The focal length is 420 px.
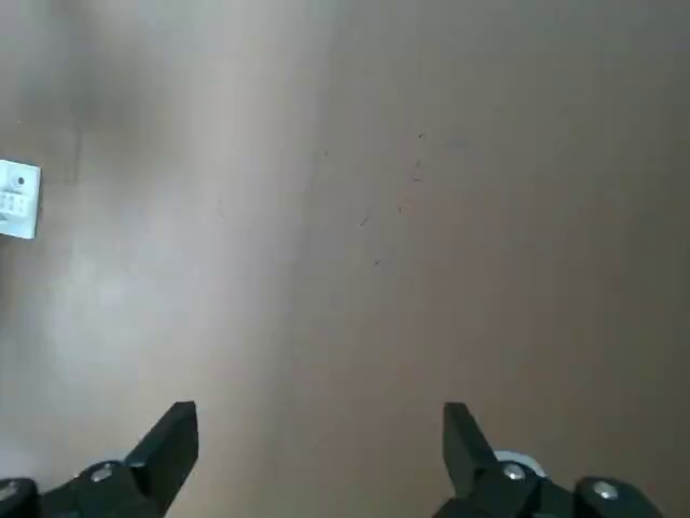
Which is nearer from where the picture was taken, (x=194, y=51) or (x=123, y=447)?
(x=194, y=51)

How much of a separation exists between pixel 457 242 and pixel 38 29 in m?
0.610

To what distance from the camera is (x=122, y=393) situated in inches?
23.53

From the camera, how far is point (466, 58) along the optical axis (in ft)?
1.696

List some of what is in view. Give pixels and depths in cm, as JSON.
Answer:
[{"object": "rack", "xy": [15, 200], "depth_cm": 56.3}]

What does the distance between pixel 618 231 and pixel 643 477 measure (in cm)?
34.5

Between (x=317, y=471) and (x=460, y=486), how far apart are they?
54.4cm

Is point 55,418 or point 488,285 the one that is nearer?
point 488,285

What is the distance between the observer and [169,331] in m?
0.582

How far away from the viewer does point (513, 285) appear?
0.550 meters

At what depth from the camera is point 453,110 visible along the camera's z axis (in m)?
0.526

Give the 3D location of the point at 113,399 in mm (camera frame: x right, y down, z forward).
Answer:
(-337, 201, 600)

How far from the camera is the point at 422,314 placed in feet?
1.841

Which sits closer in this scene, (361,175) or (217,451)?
(361,175)

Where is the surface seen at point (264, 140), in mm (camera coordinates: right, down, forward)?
(-106, -156, 542)

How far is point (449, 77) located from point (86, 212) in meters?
0.512

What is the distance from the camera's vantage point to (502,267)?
548 millimetres

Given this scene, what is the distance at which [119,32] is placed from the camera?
1.751 ft
